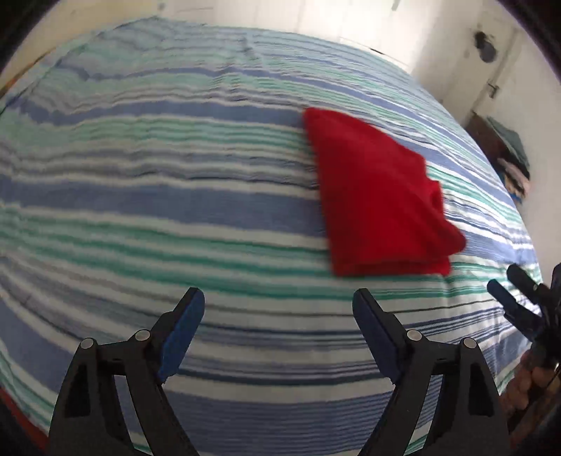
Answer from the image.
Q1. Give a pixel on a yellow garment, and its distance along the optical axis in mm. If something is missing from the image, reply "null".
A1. null

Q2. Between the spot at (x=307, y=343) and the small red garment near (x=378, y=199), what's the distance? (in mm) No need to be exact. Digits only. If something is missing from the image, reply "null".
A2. 168

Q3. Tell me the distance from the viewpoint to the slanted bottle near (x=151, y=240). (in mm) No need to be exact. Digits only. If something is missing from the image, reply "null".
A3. null

